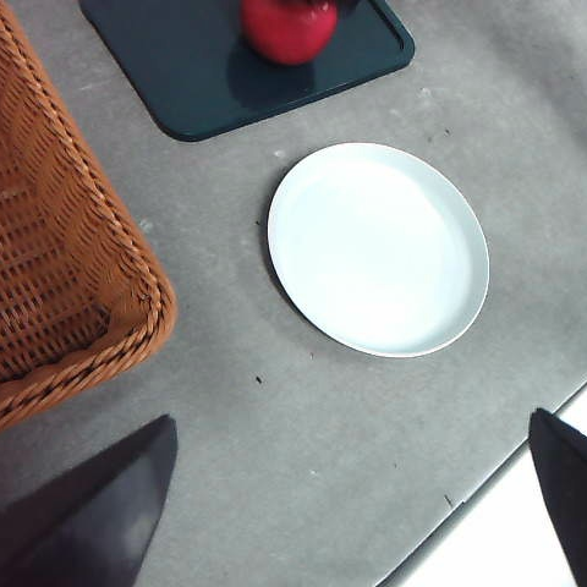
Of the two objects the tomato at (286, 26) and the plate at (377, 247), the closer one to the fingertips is the plate.
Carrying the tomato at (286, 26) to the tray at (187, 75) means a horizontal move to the left in the frame.
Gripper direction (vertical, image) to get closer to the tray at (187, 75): up.
